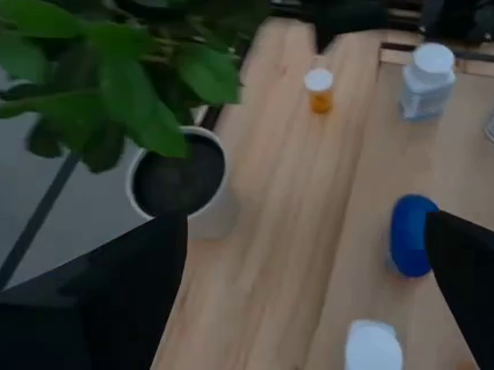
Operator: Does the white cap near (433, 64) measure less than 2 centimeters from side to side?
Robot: no
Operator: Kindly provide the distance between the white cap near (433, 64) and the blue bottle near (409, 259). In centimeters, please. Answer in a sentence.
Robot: The distance separating the white cap near (433, 64) and the blue bottle near (409, 259) is roughly 19.8 centimeters.
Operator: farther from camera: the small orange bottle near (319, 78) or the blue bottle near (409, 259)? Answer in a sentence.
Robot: Ranking the small orange bottle near (319, 78) and the blue bottle near (409, 259) by depth, the farther comes out as the small orange bottle.
